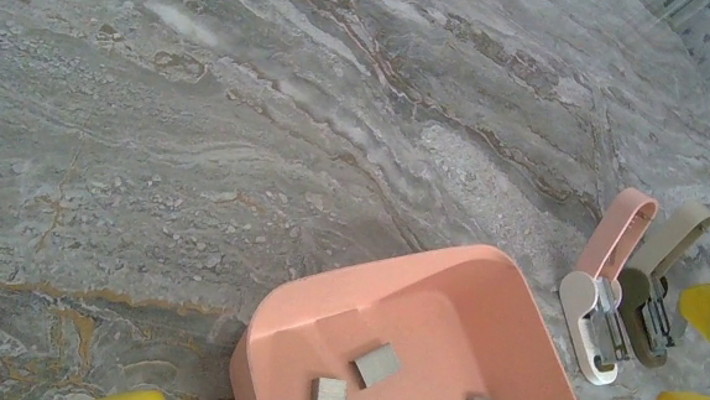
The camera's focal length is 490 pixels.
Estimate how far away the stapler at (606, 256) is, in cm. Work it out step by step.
True span ≈ 10.6 cm
Edges: (583, 372), (619, 193)
Span in pixels = √((619 − 583)² + (372 − 193)²) = 183 px
Depth = focal length × true span ÷ span in pixels = 490 × 10.6 ÷ 183 = 28.4 cm
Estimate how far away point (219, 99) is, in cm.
22.1
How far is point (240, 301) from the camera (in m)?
0.190
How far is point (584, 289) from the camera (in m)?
0.286
